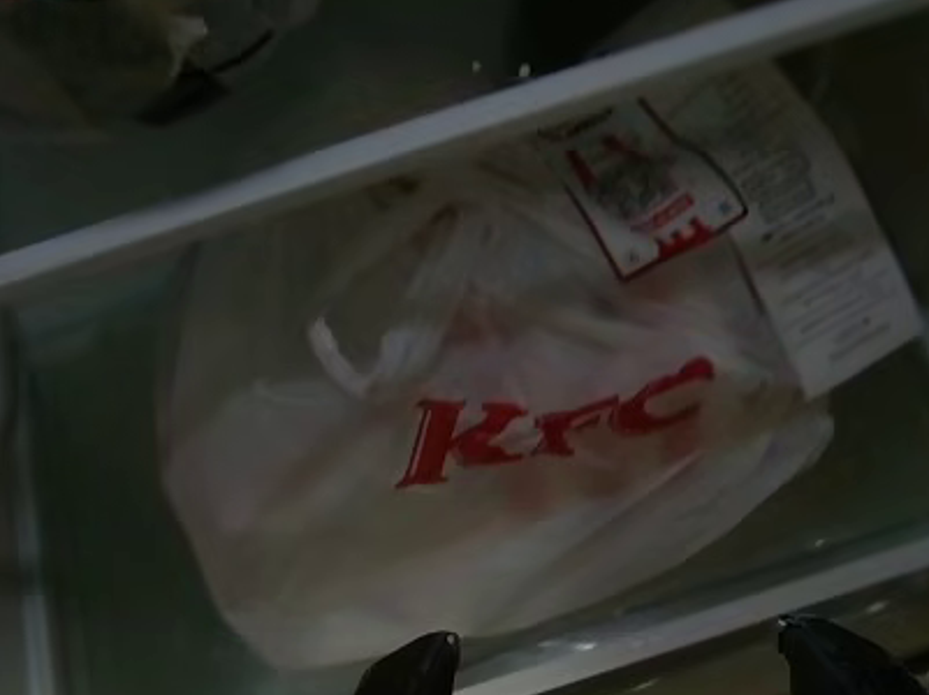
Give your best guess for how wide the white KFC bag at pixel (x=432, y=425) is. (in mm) 189 mm
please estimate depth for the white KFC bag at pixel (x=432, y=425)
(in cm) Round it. 27 cm
